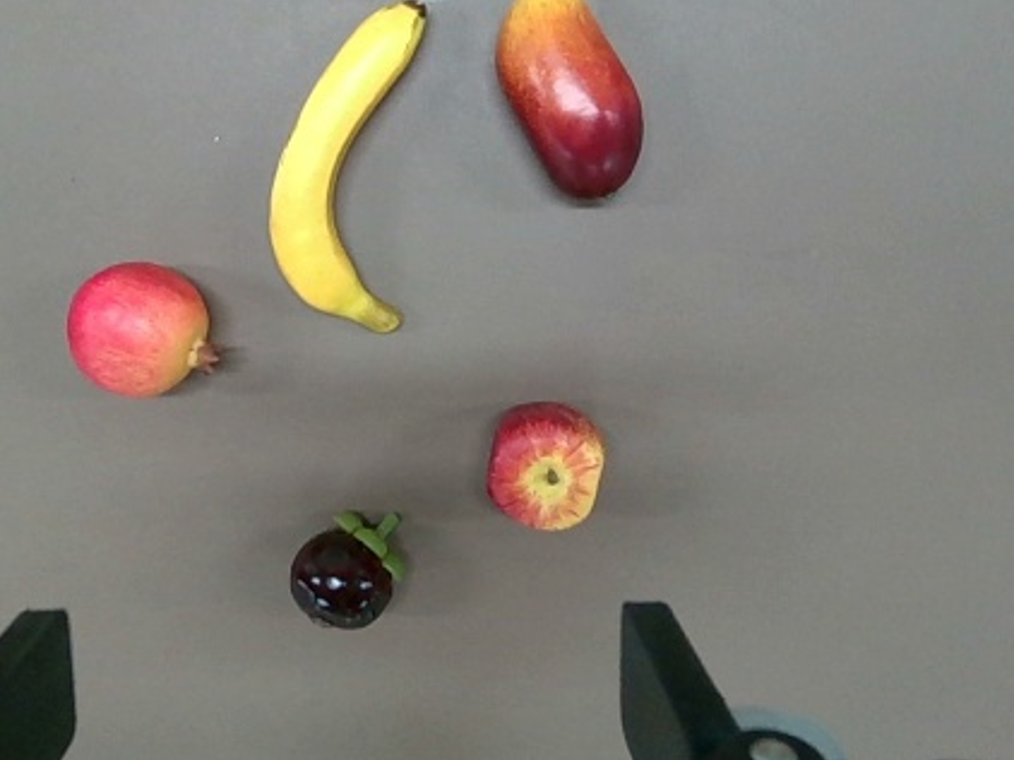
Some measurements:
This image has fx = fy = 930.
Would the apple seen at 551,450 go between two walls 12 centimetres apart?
Yep.
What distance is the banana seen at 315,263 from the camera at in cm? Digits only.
53.1
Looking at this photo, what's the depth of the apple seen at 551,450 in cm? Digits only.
50.6
